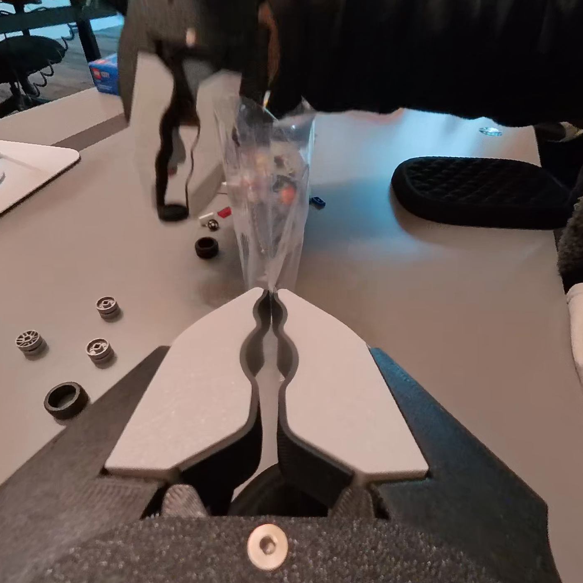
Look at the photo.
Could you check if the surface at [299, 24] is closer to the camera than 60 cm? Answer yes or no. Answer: yes
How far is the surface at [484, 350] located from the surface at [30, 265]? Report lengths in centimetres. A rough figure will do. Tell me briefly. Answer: I get 37 cm.
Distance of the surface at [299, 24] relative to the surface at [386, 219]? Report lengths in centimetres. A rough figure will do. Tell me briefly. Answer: Around 18 cm.
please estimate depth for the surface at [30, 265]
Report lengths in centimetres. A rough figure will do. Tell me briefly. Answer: The surface at [30, 265] sits about 28 cm away.
